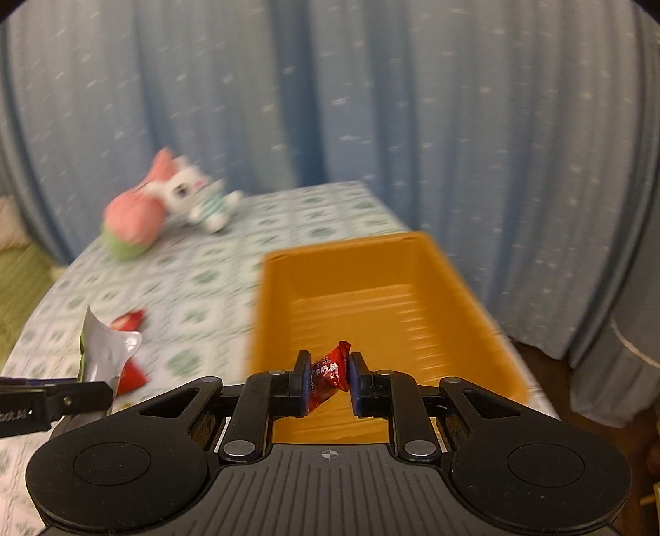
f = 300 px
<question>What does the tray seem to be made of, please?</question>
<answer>It seems to be made of plastic.</answer>
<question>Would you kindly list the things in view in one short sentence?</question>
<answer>There is a black gripper holding a red wrapped item, an orange tray, a plush toy, some red and silvery items, a patterned tablecloth and blue curtains.</answer>
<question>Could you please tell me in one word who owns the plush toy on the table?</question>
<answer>Unknown</answer>
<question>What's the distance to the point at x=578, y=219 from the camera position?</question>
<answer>approximately 30.8 inches</answer>
